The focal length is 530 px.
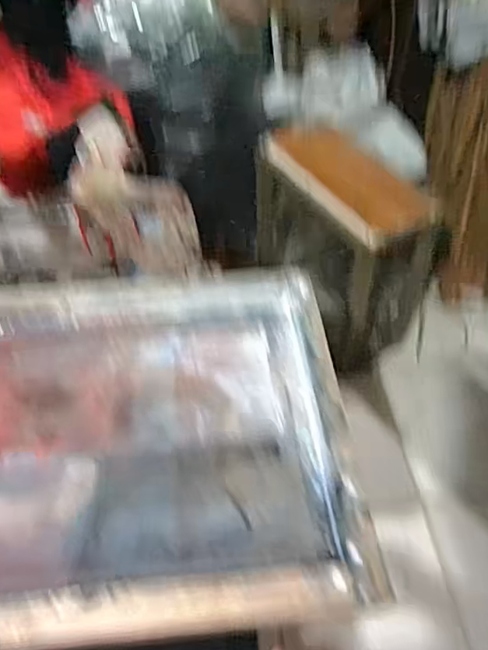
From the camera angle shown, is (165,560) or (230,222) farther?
(230,222)

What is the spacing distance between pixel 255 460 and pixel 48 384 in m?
0.305

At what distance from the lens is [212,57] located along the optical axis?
1.422 metres

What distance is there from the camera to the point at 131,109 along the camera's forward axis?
1.393 m

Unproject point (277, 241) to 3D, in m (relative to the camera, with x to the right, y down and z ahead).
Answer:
(0.101, -0.253, 1.606)

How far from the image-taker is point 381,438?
151.0 cm

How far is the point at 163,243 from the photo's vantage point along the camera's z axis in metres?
0.898

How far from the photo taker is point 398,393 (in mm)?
1543

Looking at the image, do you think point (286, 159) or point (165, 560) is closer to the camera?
point (165, 560)

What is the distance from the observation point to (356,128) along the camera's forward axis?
162.1 centimetres

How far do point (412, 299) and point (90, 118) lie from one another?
3.272ft

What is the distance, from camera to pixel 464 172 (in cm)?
153.6

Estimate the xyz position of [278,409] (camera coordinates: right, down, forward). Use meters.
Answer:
(0.046, 0.113, 0.713)

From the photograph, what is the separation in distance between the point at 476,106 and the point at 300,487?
1.240m

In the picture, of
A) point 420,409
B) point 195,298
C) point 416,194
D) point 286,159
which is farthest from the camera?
point 420,409

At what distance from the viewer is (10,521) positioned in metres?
0.616

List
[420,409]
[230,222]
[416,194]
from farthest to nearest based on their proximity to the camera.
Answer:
[230,222] > [420,409] > [416,194]

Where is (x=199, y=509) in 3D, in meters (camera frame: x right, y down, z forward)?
(-0.052, 0.215, 0.619)

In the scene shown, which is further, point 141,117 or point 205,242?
point 205,242

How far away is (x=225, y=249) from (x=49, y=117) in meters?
0.645

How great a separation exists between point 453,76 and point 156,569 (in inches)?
58.88

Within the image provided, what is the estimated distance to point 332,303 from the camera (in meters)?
1.588

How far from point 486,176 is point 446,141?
206 mm
